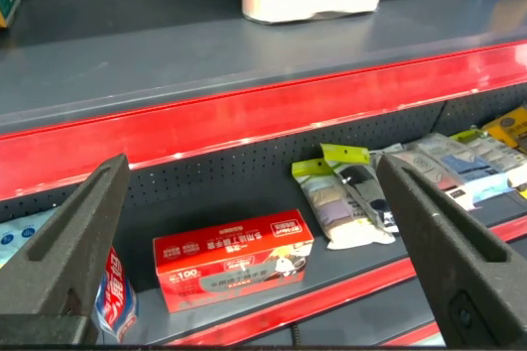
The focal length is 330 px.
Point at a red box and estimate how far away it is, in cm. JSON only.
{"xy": [231, 257], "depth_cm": 47.4}
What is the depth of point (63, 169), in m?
0.215
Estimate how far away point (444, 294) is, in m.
0.090
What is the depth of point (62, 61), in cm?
27.2
